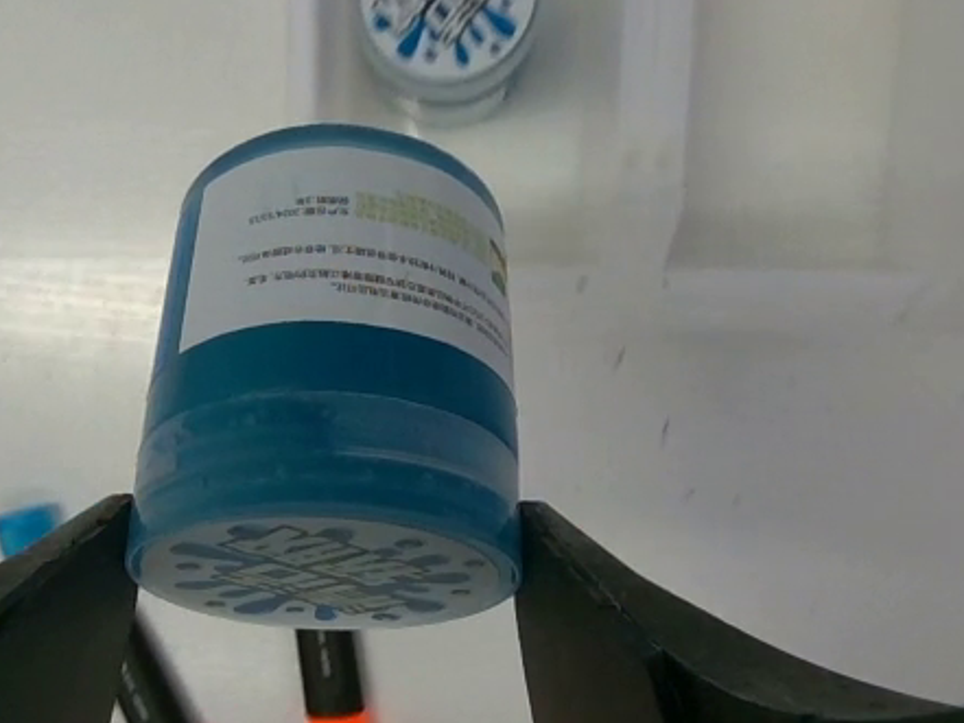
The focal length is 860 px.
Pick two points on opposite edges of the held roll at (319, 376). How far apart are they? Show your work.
Real span ≈ 5.7 cm
Opposite edges: (154, 376), (512, 376)
Span in the image = 512 - 154 = 358 px
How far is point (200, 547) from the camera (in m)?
0.12
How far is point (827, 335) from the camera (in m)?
0.35
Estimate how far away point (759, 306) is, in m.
0.33
